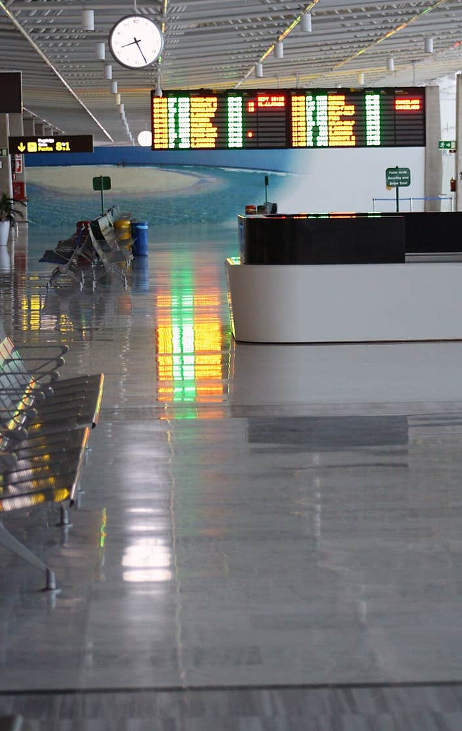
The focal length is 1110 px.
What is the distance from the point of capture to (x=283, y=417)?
7.67m

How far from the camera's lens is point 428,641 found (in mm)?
3801

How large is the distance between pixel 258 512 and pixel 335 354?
5.19m

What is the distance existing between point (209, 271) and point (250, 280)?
10.2 m

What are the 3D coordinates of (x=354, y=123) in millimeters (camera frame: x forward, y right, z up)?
(19440, 2167, 4245)

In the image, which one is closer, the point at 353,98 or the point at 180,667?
the point at 180,667

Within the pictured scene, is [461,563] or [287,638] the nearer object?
[287,638]

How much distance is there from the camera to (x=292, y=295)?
10948 millimetres

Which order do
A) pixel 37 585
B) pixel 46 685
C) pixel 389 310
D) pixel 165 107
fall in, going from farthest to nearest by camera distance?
1. pixel 165 107
2. pixel 389 310
3. pixel 37 585
4. pixel 46 685

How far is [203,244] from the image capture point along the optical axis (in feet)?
107

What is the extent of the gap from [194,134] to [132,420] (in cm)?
1210

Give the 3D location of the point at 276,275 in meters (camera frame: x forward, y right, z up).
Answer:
(10.89, 0.45, 0.88)

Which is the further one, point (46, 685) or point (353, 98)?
point (353, 98)

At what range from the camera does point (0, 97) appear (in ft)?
45.6

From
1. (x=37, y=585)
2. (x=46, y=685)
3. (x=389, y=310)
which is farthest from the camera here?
(x=389, y=310)

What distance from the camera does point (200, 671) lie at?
141 inches

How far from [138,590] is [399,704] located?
52.3 inches

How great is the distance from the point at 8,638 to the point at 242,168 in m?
48.3

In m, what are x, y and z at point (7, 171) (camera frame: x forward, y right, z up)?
(40.64, -8.24, 7.15)

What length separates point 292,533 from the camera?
502 cm

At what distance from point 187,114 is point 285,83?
2066 cm

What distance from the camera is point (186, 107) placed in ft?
62.1

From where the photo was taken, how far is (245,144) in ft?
62.7
